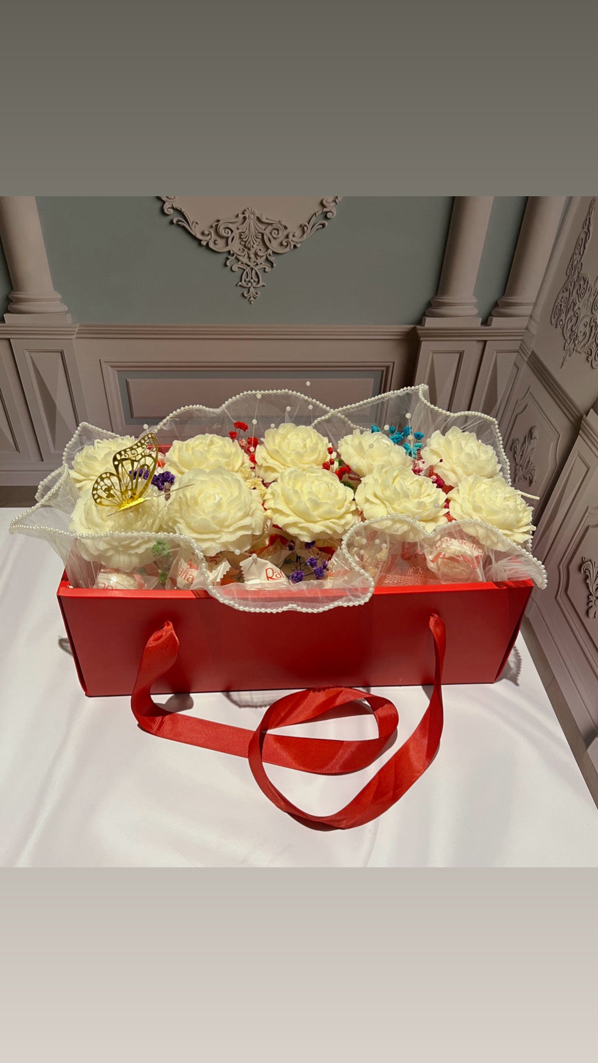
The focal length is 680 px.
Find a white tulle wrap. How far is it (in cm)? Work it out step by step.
Position in the image: (355, 551)
Edge pixels: (11, 525), (529, 542)
Apparent size = √((529 − 11)² + (542 − 525)²) = 518 px
True size ≈ 37.9 cm
Distance from the camera = focal length × true size ÷ apparent size = 680 × 37.9 ÷ 518 = 49.8 cm
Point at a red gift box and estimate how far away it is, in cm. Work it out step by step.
Position in the image: (293, 637)
Edge pixels: (70, 643), (516, 634)
Apparent size = √((516 − 70)² + (643 − 634)²) = 446 px
True size ≈ 33.4 cm
Distance from the camera = focal length × true size ÷ apparent size = 680 × 33.4 ÷ 446 = 50.9 cm
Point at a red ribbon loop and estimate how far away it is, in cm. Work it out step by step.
Position in the image: (303, 747)
Edge pixels: (131, 701), (433, 758)
Apparent size = √((433 − 131)² + (758 − 701)²) = 307 px
True size ≈ 22.5 cm
Distance from the camera = focal length × true size ÷ apparent size = 680 × 22.5 ÷ 307 = 49.8 cm
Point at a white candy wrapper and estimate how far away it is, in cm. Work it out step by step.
Position in the image: (455, 559)
Edge pixels: (423, 549), (482, 569)
Apparent size = √((482 − 423)² + (569 − 549)²) = 62 px
True size ≈ 4.7 cm
Distance from the camera = focal length × true size ÷ apparent size = 680 × 4.7 ÷ 62 = 51.5 cm
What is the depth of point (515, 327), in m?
0.732
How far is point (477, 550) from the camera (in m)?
0.506
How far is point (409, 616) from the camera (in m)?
0.504
